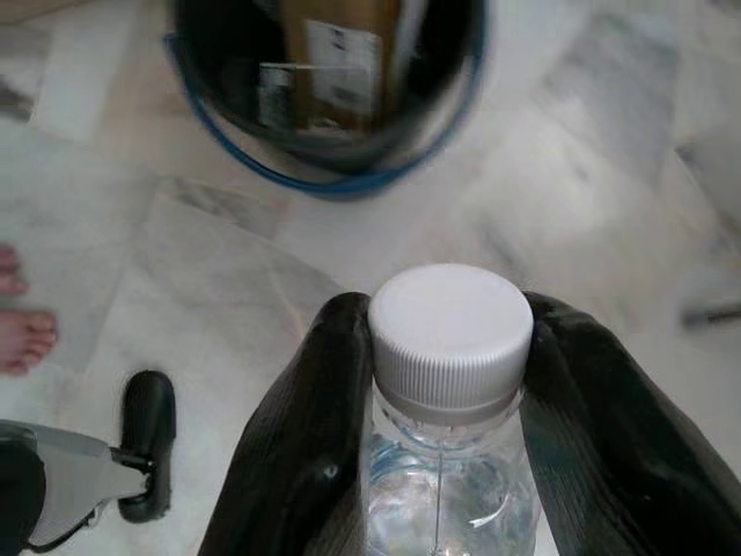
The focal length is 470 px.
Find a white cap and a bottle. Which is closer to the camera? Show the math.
White cap: at (452, 324), depth ~ 7.9 cm
Bottle: at (452, 492), depth ~ 10.5 cm
Comparison: 7.9 < 10.5
Closer: white cap
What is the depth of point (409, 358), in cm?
7.5
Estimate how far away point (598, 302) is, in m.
0.661
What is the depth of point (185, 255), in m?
0.680
